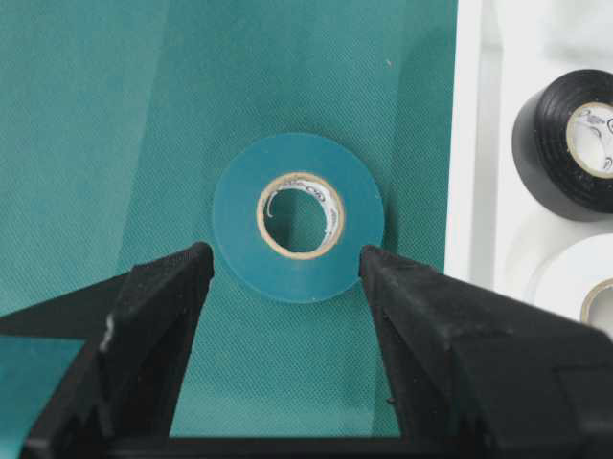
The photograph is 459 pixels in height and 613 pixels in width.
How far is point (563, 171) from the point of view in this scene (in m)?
0.28

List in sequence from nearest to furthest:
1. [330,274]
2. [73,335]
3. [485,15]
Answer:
[73,335] → [330,274] → [485,15]

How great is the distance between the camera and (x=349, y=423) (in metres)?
0.27

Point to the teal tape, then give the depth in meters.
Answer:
(298, 216), 0.274 meters

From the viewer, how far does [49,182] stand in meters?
0.26

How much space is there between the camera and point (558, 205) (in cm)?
28.9

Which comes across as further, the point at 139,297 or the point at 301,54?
the point at 301,54

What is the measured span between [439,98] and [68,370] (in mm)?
253

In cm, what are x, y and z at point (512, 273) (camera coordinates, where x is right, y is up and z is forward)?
(9.8, -1.6, 28.9)

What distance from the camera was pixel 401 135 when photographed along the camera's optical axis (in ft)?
0.95

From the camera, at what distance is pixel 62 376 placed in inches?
3.09

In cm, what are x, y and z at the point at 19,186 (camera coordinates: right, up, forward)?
(-11.5, 2.1, 25.4)

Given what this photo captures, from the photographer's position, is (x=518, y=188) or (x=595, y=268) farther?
(x=518, y=188)

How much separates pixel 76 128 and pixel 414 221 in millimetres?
153

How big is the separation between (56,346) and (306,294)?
17.0 centimetres

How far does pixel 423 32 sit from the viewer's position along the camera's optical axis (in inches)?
11.88

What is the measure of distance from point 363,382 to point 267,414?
1.71 inches

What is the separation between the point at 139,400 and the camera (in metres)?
0.12
